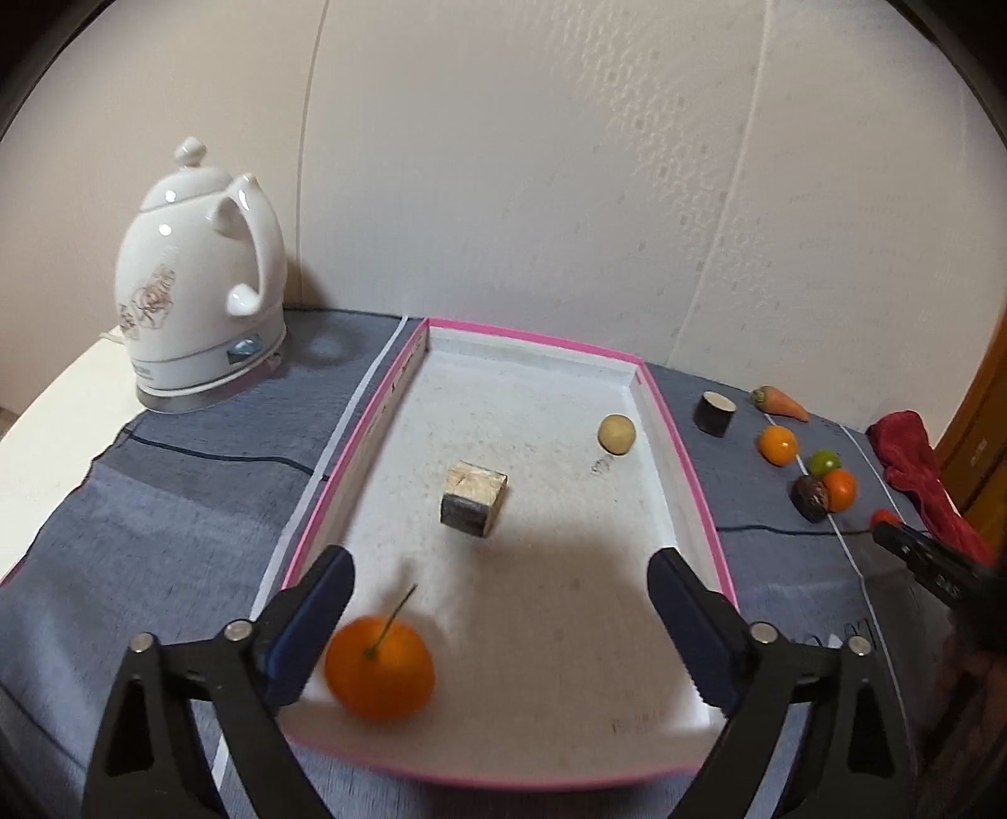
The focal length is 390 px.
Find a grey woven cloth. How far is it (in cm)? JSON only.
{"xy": [180, 533], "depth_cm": 14.5}
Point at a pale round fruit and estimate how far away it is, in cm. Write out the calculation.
Position in the image: (617, 433)
Opposite edges: (599, 425), (633, 442)
Span in pixels = √((633 - 599)² + (442 - 425)²) = 38 px
True span ≈ 2.5 cm
Distance = focal length · true span / span in pixels = 390 · 2.5 / 38 = 25.7 cm
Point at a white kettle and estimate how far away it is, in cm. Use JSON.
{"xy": [201, 268], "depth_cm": 17.3}
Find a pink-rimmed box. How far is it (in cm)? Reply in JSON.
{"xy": [564, 683], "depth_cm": 13.6}
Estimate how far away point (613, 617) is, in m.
0.163
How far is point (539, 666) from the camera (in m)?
0.141
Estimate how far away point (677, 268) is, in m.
0.311
